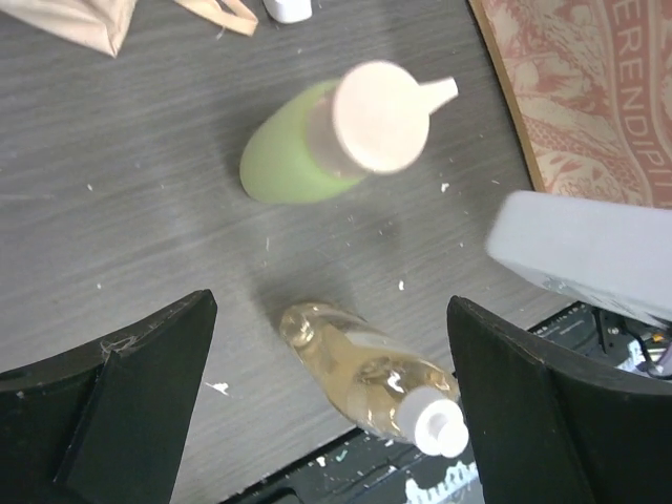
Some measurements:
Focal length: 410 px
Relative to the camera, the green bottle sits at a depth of 17.5cm.
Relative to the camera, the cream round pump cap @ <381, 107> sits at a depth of 17.8cm.
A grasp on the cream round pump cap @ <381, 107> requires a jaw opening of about 4.6cm.
